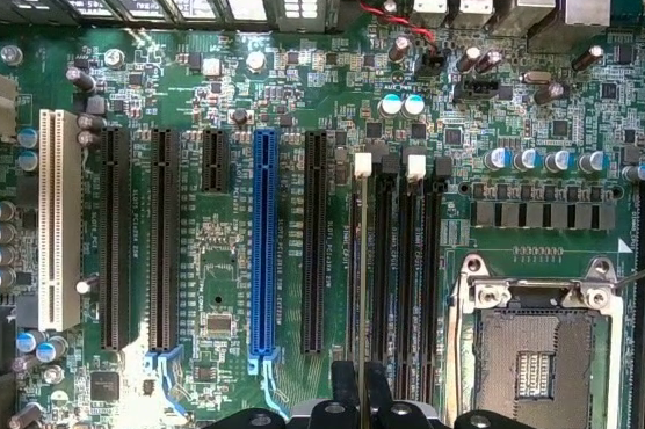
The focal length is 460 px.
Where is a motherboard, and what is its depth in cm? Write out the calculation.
Pixel: (266, 187)
Edges: (10, 264), (637, 246)
Span in the image = √((637 - 10)² + (264 - 246)²) = 627 px
True span ≈ 26.6 cm
Distance = focal length × true span / span in the image = 460 × 26.6 / 627 = 19.5 cm
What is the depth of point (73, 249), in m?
0.183
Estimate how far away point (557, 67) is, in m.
0.193
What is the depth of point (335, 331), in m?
0.193
